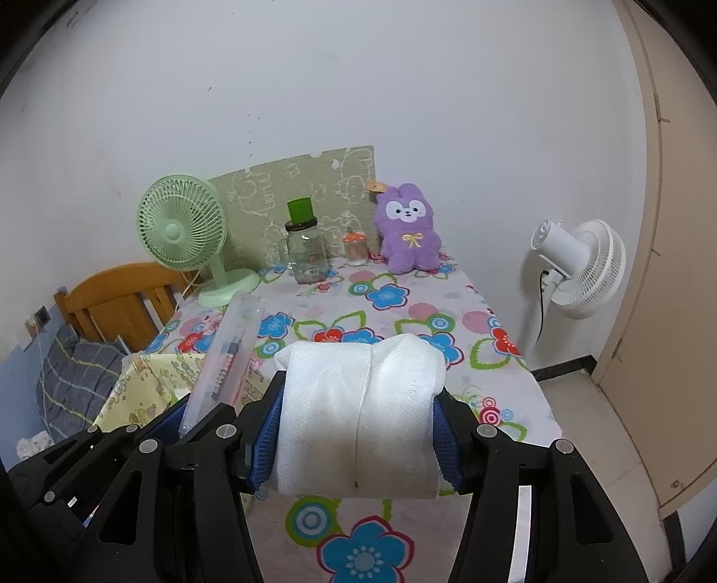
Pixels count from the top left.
When the spot at column 129, row 318 and the flowered table at column 403, row 295 are compared by camera distance, the farther is the spot at column 129, row 318.
The white floor fan at column 578, row 265 is at a depth of 53.2 cm.
The z-distance from the camera to the purple plush rabbit at column 408, row 229 is 57.5 cm.
The folded white cloth pack at column 358, row 412 is at a depth of 9.4 cm.
Of the spot at column 432, row 502 and the spot at column 359, row 98, the one in front from the camera's view is the spot at column 432, row 502.
Between the purple plush rabbit at column 408, row 229 and the white floor fan at column 578, row 265, the distance is 46.2 cm.
